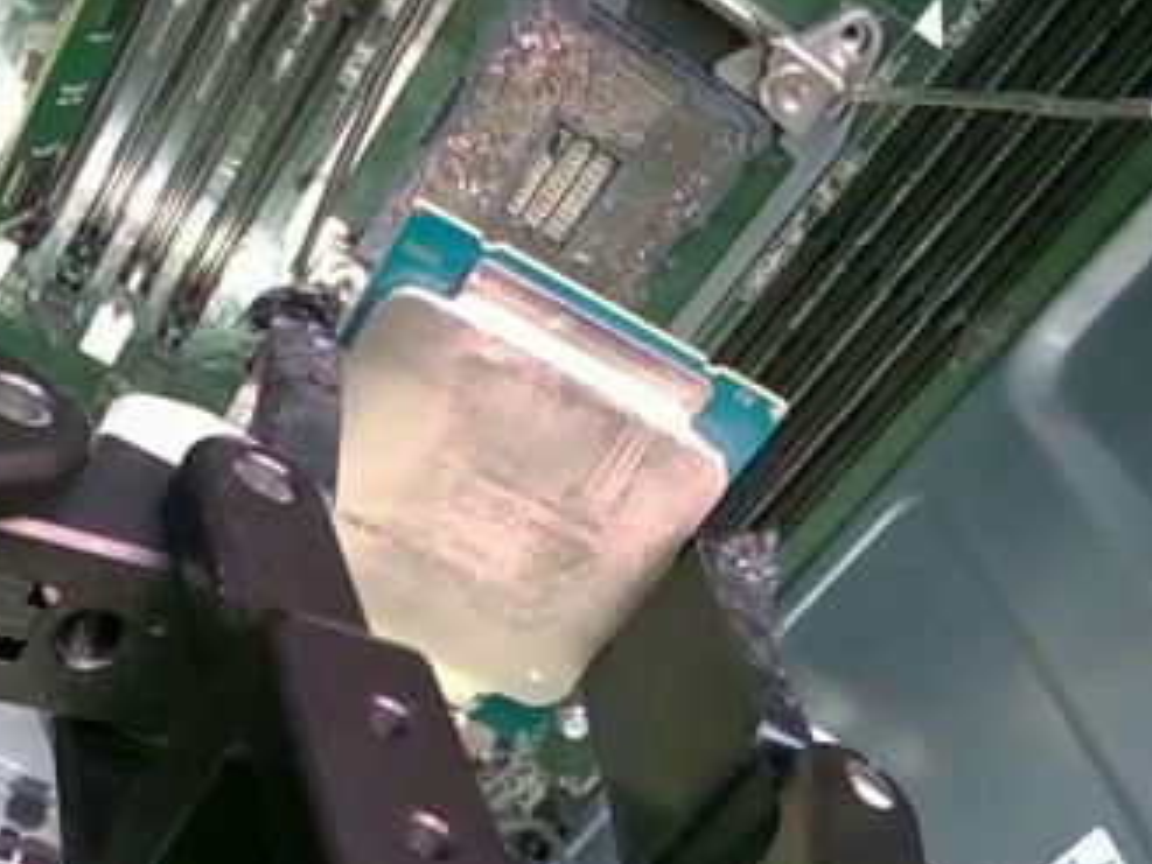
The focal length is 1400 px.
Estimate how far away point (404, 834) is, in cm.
7.8
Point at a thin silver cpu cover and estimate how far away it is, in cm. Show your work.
Location: (526, 470)
Endpoints: (352, 365), (644, 588)
Size in the image = sqrt((644 - 352)^2 + (588 - 365)^2) = 367 px
True size ≈ 4.1 cm
Depth = focal length * true size / size in the image = 1400 * 4.1 / 367 = 15.6 cm
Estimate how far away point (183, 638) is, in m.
0.104
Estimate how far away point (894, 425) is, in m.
0.273
